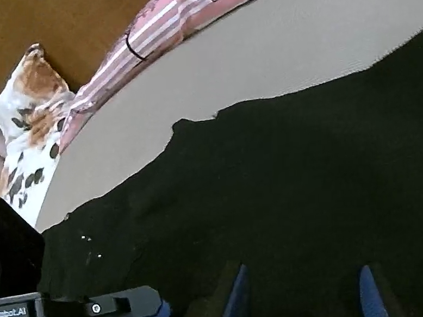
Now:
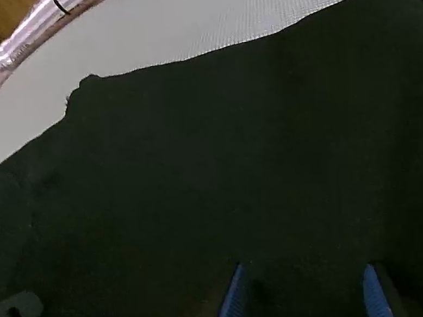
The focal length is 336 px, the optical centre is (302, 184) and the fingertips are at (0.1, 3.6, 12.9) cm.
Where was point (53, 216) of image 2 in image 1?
[156, 239]
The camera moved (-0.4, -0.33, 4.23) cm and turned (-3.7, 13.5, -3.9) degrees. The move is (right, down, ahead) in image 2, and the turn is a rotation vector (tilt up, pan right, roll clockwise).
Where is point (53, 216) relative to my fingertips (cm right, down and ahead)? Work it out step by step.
In image 1: (156, 239)
Lens distortion: too large to triangulate
Depth by eye ≈ 18.7 cm
Right of the camera ≈ -17.5 cm
Down from the camera ≈ 2.2 cm
From the fingertips = (right, down, depth) - fingertips = (-17.5, 2.2, 18.7) - (0.1, 3.6, 12.9) = (-17.6, -1.4, 5.8) cm
Between the fingers? no
